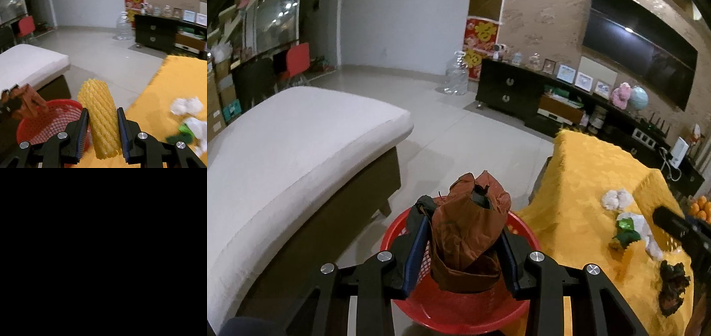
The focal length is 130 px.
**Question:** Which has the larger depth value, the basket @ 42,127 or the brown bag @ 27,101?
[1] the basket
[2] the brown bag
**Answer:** [1] the basket

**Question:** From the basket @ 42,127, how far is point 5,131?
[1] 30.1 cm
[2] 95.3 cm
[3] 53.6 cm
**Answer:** [1] 30.1 cm

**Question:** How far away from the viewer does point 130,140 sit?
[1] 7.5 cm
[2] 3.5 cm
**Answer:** [1] 7.5 cm

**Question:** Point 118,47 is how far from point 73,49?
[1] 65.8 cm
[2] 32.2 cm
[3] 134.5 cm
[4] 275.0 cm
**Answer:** [1] 65.8 cm

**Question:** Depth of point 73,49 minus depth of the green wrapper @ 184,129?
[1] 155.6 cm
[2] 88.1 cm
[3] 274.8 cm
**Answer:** [1] 155.6 cm

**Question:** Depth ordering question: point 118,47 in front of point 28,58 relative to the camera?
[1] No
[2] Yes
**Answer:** [1] No

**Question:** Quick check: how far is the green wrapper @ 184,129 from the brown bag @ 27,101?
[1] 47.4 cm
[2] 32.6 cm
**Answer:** [2] 32.6 cm

